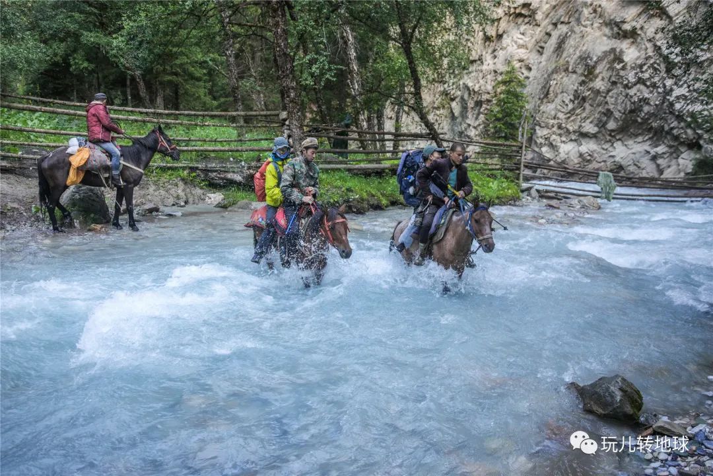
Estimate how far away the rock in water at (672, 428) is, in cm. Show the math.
Opposite edges: (651, 426), (688, 433)
True span ≈ 28.8 cm
Span in pixels = √((688 - 651)² + (433 - 426)²) = 38 px
Focal length ≈ 440 px
Depth = focal length × true span / span in pixels = 440 × 28.8 / 38 = 333.5 cm
